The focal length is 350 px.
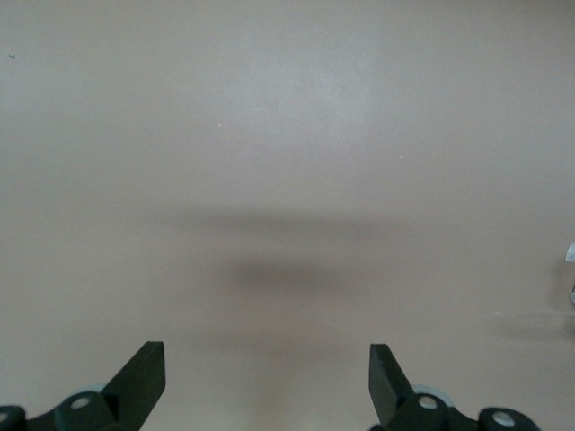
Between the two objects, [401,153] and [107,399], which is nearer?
[107,399]

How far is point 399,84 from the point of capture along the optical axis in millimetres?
495

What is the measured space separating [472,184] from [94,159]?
574 millimetres

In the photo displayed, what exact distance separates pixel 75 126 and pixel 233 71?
0.250 metres

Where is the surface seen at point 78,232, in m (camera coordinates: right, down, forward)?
(-0.337, 0.020, 0.550)

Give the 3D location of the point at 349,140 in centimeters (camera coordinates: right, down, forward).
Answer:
(8.7, -11.6, 51.4)

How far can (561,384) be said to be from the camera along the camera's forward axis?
59.4 cm

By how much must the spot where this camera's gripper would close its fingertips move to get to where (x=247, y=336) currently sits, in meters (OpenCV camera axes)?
(-0.062, 0.134, 0.420)

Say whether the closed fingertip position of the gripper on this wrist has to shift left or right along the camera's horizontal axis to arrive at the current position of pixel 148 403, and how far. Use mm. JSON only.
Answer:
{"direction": "left", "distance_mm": 45}

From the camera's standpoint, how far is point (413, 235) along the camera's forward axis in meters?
0.543

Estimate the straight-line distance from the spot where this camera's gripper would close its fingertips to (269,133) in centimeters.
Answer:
39.7

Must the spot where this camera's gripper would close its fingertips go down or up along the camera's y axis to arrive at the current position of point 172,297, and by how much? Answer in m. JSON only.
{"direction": "down", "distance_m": 0.067}

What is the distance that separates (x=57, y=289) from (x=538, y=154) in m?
0.786

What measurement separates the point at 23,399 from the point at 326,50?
0.777 metres

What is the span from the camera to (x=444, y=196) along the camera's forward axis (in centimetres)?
52.9

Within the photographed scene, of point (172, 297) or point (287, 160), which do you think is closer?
point (287, 160)

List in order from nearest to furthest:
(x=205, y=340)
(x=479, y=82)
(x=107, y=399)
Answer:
(x=107, y=399) < (x=479, y=82) < (x=205, y=340)

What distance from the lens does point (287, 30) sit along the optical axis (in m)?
0.483

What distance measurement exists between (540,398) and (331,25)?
2.301 ft

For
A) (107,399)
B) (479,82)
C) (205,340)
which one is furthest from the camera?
(205,340)

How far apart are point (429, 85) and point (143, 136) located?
0.423 metres

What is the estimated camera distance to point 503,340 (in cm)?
57.9

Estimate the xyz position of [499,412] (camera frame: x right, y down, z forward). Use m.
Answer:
(0.059, 0.054, 0.097)

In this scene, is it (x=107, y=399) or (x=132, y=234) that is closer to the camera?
(x=107, y=399)

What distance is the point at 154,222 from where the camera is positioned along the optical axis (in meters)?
0.545

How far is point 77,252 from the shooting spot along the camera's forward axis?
557 mm

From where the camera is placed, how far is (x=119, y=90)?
1.651 ft
